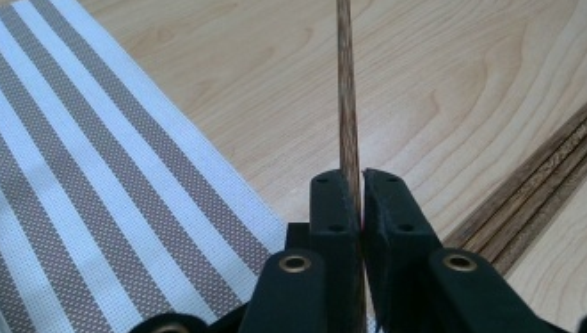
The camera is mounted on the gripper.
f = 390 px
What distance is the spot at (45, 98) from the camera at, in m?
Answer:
About 0.232 m
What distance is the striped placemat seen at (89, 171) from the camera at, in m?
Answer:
About 0.200 m
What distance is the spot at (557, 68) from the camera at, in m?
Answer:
About 0.242 m
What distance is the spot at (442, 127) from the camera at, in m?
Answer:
About 0.214 m
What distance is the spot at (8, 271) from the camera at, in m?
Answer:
About 0.170 m
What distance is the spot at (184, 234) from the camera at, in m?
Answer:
About 0.179 m
